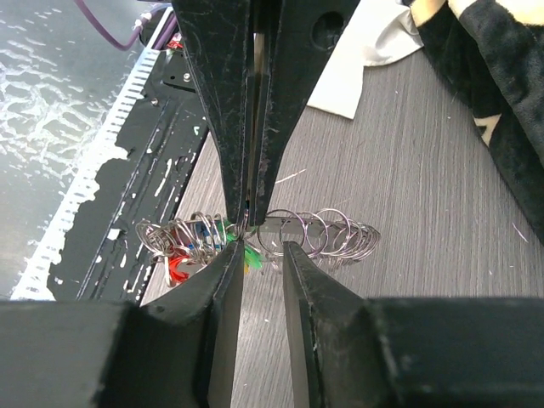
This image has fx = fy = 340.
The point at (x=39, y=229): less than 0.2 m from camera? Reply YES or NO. NO
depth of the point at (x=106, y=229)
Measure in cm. The point at (x=106, y=229) sits about 36.6 cm away.
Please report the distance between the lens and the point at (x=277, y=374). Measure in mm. It's 316 mm away.
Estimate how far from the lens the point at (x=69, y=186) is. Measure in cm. Roughly 38.5 cm from the viewpoint.
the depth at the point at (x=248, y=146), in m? About 0.109 m from the camera.
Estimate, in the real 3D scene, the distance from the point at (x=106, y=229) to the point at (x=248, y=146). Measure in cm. I get 31.2 cm.
